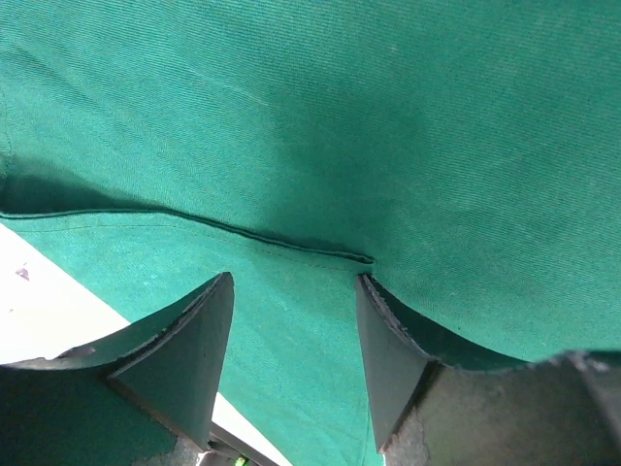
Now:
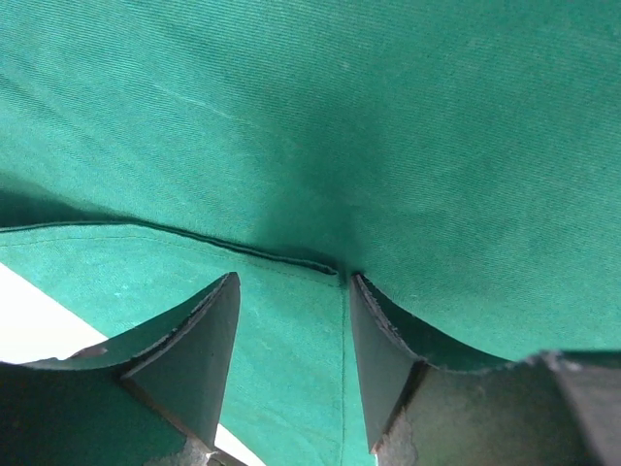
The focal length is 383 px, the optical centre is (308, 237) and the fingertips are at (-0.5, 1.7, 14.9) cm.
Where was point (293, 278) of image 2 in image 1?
[324, 271]
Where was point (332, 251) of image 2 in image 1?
[367, 246]
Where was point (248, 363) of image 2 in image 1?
[273, 357]
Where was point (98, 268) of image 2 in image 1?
[127, 256]
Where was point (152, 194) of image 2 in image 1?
[183, 183]
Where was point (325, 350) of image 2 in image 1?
[353, 347]
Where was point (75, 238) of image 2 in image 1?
[106, 225]
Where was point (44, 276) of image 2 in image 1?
[75, 263]
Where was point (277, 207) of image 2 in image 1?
[311, 198]
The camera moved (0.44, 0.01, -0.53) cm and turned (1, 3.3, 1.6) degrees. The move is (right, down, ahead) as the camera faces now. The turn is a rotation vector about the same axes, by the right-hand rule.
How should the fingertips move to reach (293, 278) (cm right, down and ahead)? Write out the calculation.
Match in image 1: (324, 271)
Lens distortion: small
With the camera's turn undone = (324, 271) rotated by (-1, -3.3, -1.6) degrees = (303, 278)
Shift in x = 303 - 293 = 10 px
Pixels from centre = 303 - 308 = -5 px
Depth = (focal length * move right - pixels from centre * move ahead) / shift = (383 * 0.44 - (-5) * (-0.53)) / 10 = (168.52 - 2.65) / 10 = 165.87 / 10 = 16.6 cm
Right of the camera = (x - centre x) * depth / focal length = (293 - 308) * 16.6 / 383 = -0.7 cm
Down from the camera = (y - centre y) * depth / focal length = (278 - 237) * 16.6 / 383 = 1.8 cm
Offset = (right, down, depth) - fingertips = (-0.7, 1.8, 16.6) - (-0.5, 1.7, 14.9) = (-0.2, 0.1, 1.7) cm
Between the fingers? maybe
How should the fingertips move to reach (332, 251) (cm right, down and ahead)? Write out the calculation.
Match in image 1: (367, 246)
Lens distortion: small
With the camera's turn undone = (367, 246) rotated by (-1, -3.3, -1.6) degrees = (345, 251)
Shift in x = 345 - 332 = 13 px
Pixels from centre = 345 - 308 = 37 px
Depth = (focal length * move right - pixels from centre * move ahead) / shift = (383 * 0.44 - 37 * (-0.53)) / 13 = (168.52 - (-19.61)) / 13 = 188.13 / 13 = 14.5 cm
Right of the camera = (x - centre x) * depth / focal length = (332 - 308) * 14.5 / 383 = 0.9 cm
Down from the camera = (y - centre y) * depth / focal length = (251 - 237) * 14.5 / 383 = 0.5 cm
Offset = (right, down, depth) - fingertips = (0.9, 0.5, 14.5) - (-0.5, 1.7, 14.9) = (1.4, -1.2, -0.4) cm
Between the fingers? maybe
